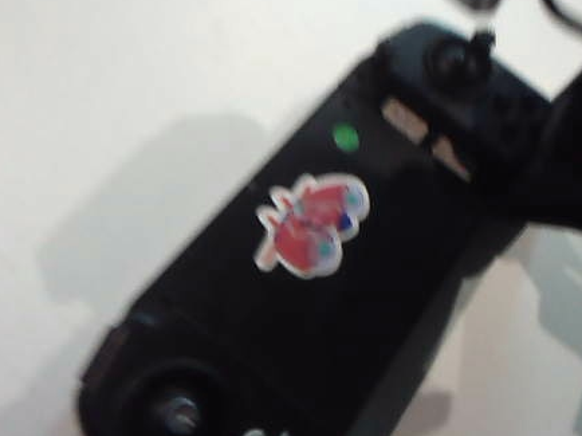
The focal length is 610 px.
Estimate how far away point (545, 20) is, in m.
0.343
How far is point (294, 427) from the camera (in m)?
0.190
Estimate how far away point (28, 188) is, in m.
0.226
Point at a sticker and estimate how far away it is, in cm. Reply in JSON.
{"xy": [310, 219], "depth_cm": 22.7}
